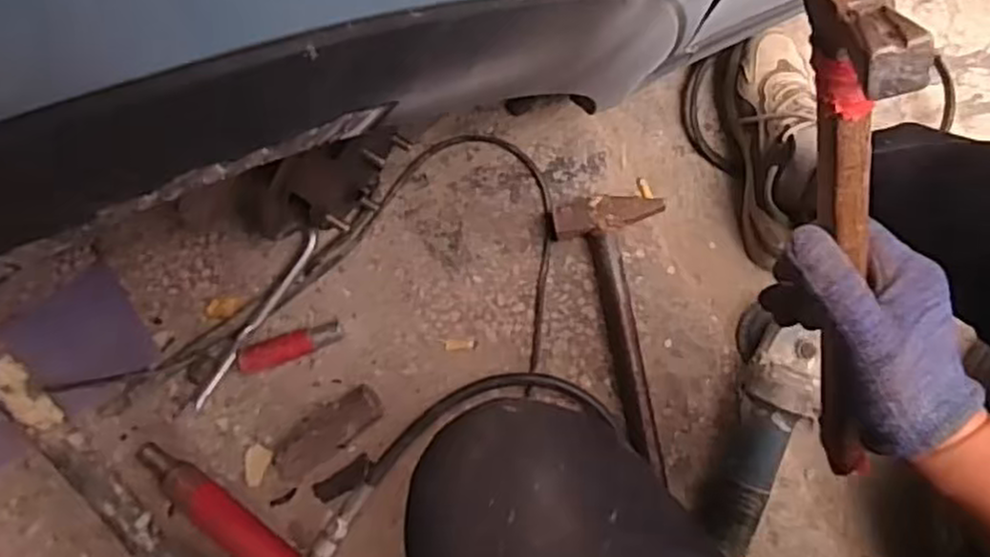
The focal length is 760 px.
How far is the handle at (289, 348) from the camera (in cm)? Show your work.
Opposite edges: (235, 365), (341, 330)
Real size ≈ 12.2 cm
Size in the image = √((341 − 235)² + (365 − 330)²) = 112 px
Depth = focal length × real size / size in the image = 760 × 12.2 / 112 = 82.8 cm
